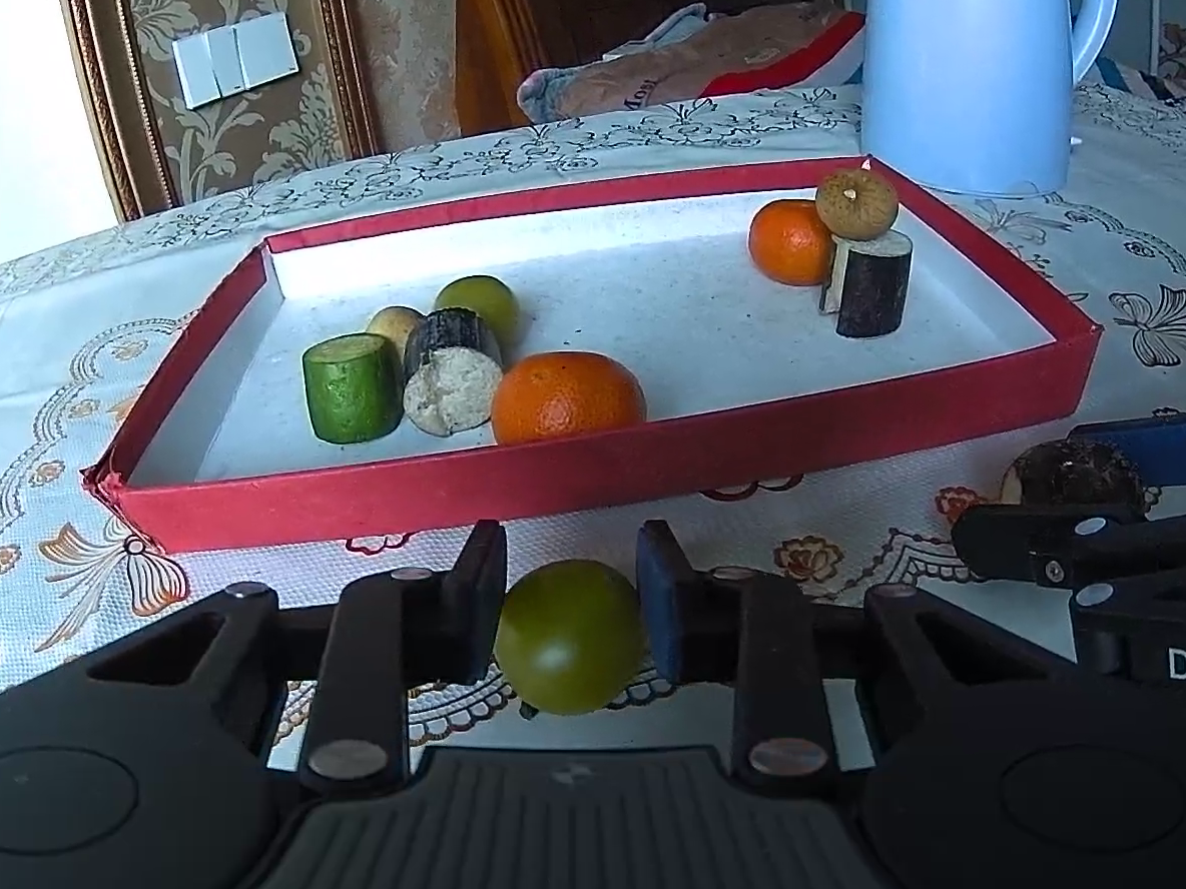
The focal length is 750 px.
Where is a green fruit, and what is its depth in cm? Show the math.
Position in the image: (479, 306)
Edges: (449, 284), (518, 324)
Span in pixels = √((518 − 449)² + (324 − 284)²) = 80 px
Real span ≈ 3.0 cm
Distance = focal length × real span / span in pixels = 750 × 3.0 / 80 = 28.1 cm
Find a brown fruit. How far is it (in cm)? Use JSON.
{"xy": [856, 204], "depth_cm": 25.0}
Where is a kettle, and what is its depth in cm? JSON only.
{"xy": [975, 14], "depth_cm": 35.3}
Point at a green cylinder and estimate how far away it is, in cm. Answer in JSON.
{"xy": [354, 389], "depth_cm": 24.1}
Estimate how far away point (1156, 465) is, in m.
0.151
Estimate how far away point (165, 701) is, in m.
0.063
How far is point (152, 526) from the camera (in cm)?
19.6
